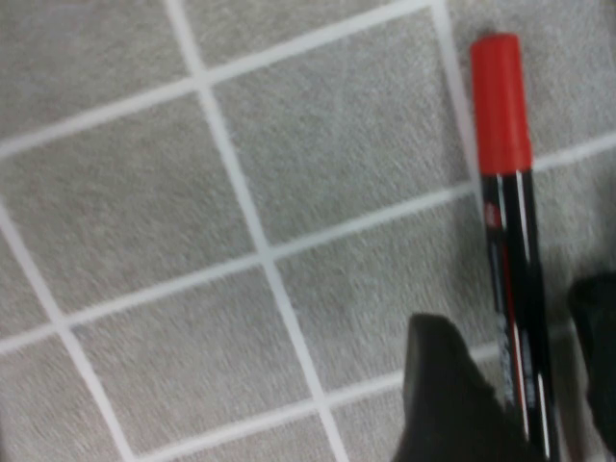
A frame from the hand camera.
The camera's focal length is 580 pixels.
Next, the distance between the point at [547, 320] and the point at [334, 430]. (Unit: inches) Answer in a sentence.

The distance separating the point at [547, 320] and the point at [334, 430] is roughly 2.2 in.

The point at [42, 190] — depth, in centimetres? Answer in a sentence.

The camera sees the point at [42, 190] at a depth of 12.2 cm.

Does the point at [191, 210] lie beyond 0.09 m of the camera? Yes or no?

yes

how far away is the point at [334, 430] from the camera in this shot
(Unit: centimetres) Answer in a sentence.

The camera sees the point at [334, 430] at a depth of 13.9 cm.

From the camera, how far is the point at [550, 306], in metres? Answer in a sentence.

From the viewpoint of this photo, the point at [550, 306] is 0.131 m away.

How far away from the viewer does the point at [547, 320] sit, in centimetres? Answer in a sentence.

The point at [547, 320] has a depth from the camera of 13.2 cm.

